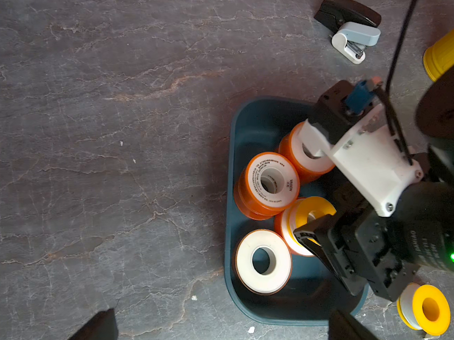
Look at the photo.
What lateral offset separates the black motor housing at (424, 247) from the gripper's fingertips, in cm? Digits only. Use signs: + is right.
13.2

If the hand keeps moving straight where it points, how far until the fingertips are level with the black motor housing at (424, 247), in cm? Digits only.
5.7

